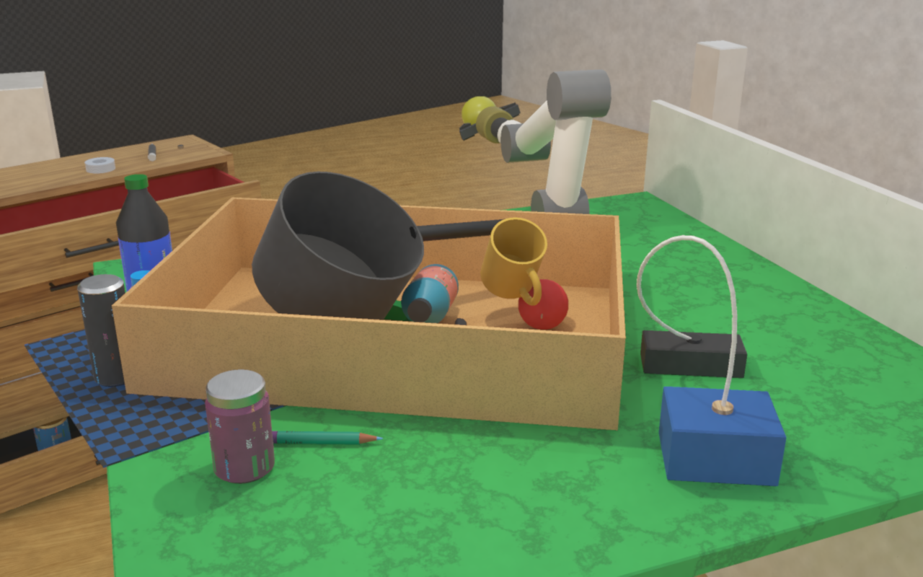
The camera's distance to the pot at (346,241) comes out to 134 cm.
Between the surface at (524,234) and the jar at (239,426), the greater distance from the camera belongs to the surface at (524,234).
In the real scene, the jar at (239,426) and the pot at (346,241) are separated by 44 cm, point to point.
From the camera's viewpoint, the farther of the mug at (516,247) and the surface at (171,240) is the surface at (171,240).
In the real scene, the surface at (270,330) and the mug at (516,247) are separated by 37 cm, point to point.
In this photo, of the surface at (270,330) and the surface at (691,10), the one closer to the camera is the surface at (270,330).
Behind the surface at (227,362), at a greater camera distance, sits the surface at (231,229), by 34 cm.
